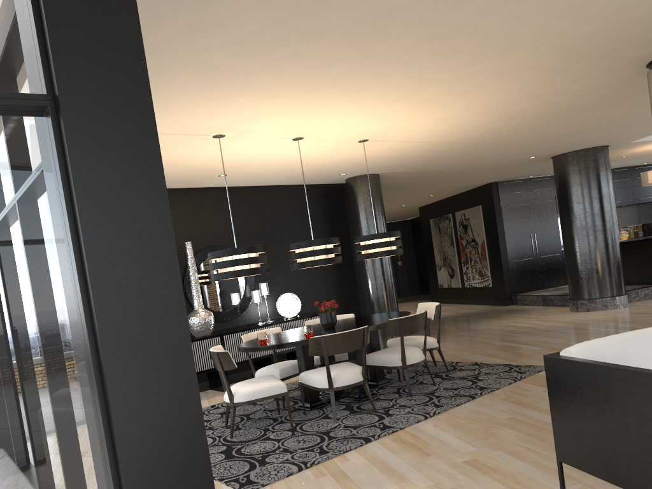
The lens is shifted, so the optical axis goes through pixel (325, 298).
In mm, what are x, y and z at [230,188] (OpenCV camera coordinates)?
(-1348, -1551, 7958)

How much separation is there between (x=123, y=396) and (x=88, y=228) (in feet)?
1.81

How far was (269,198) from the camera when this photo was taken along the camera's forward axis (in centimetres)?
835

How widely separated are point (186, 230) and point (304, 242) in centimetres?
261

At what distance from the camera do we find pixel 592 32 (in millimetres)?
3944

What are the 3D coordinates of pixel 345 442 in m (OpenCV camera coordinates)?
(0.15, 1.12, 4.37)

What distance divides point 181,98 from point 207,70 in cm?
53

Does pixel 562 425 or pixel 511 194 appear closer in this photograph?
pixel 562 425

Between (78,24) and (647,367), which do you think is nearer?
(78,24)

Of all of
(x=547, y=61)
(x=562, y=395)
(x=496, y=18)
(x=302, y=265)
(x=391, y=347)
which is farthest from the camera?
(x=391, y=347)

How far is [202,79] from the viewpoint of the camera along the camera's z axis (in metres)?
3.73

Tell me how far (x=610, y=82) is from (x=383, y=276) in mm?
4215

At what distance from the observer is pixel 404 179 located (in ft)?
32.5

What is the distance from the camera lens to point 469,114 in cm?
579

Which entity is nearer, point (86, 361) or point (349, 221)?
point (86, 361)

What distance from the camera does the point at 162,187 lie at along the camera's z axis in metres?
1.94

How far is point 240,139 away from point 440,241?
1014 cm

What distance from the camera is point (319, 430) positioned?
481cm

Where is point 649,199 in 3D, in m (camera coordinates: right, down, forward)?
(7.69, -2.35, 13.37)

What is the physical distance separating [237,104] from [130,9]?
2509 mm

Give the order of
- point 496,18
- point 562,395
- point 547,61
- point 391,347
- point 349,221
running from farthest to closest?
point 349,221, point 391,347, point 547,61, point 496,18, point 562,395

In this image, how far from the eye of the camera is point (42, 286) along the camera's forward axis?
1.81 m

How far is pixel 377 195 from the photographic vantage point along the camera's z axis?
344 inches
